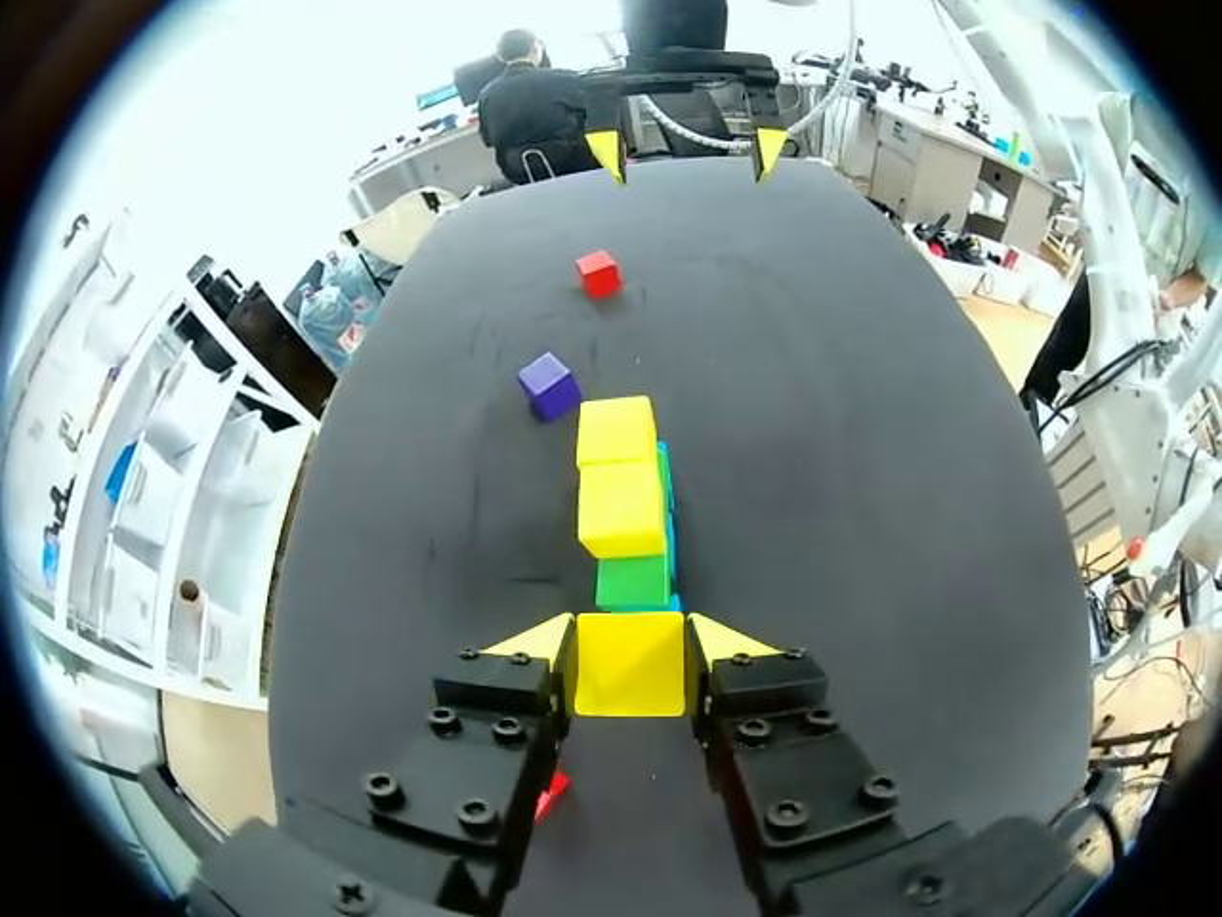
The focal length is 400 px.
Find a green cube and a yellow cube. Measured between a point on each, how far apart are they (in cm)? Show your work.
Green cube: pixel (634, 583), depth ≈ 16.2 cm
Yellow cube: pixel (621, 505), depth ≈ 14.7 cm
Gap across the image ≈ 3.5 cm
Depth gap = 16.2 − 14.7 = 1.5 cm
Total distance = √(gap across the image² + depth gap²) = √(3.5² + 1.5²) = 3.8 cm
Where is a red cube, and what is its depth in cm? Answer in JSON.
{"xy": [600, 272], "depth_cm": 32.5}
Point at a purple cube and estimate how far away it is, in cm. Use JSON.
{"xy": [548, 383], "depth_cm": 26.2}
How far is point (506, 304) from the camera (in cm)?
36.8
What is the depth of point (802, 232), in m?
0.370
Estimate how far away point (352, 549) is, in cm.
25.7
